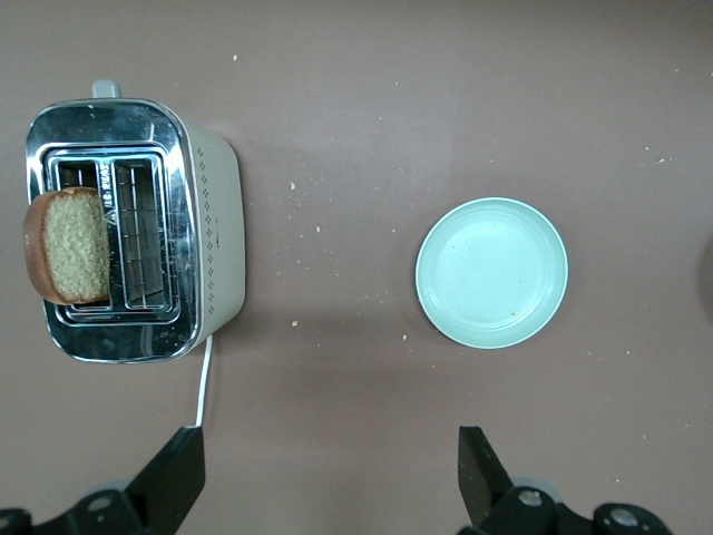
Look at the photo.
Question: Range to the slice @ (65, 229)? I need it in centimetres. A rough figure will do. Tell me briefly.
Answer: The camera is 37 cm from the slice @ (65, 229).

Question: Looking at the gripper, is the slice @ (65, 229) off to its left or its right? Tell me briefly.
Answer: Left, as far as I can tell.

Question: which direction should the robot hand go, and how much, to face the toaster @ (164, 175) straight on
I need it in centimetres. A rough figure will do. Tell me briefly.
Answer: Move 17 cm left and 13 cm up.

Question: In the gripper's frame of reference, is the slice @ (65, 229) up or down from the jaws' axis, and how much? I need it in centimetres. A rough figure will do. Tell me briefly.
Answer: It's 8 cm up.

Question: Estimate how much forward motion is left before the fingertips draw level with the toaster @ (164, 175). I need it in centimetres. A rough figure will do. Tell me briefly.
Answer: Looks like 24 cm.

